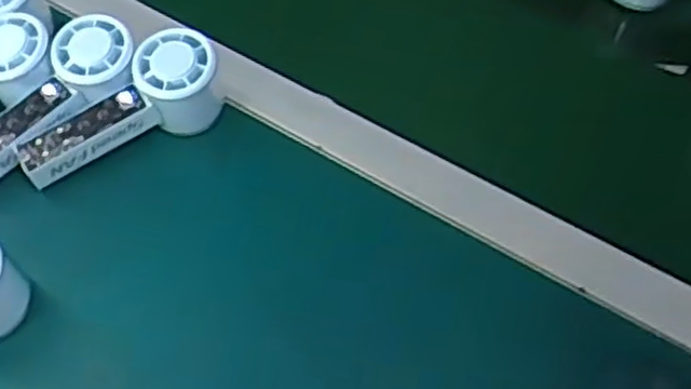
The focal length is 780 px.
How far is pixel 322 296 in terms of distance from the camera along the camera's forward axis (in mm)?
617

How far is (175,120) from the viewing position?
549 millimetres

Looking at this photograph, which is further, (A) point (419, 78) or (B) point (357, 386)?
(A) point (419, 78)

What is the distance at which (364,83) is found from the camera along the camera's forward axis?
1.05 meters

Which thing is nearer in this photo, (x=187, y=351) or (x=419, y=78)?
(x=187, y=351)

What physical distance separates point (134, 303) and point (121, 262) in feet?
0.12

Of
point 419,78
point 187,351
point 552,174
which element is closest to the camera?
point 187,351

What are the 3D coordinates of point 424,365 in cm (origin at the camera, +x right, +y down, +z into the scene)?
(5.5, 12.4, 59.0)

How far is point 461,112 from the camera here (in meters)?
0.98

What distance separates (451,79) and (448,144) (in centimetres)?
7.9

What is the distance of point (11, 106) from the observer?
1.717ft

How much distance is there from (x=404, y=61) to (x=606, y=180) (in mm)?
292

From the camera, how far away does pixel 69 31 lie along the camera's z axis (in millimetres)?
522

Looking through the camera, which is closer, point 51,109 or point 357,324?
point 51,109

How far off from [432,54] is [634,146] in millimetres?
271

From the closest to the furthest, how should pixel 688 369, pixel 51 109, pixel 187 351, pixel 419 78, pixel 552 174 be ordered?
pixel 688 369 → pixel 51 109 → pixel 187 351 → pixel 552 174 → pixel 419 78

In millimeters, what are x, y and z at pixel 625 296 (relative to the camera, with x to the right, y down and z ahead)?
(179, 66, 548)

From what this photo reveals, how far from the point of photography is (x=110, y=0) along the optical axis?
629 millimetres

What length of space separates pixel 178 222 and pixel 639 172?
0.47 m

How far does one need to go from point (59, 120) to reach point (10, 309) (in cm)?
13.3

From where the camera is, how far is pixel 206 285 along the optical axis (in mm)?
612

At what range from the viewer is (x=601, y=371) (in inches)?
20.17

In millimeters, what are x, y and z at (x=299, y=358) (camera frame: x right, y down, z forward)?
(-37, 126, 610)
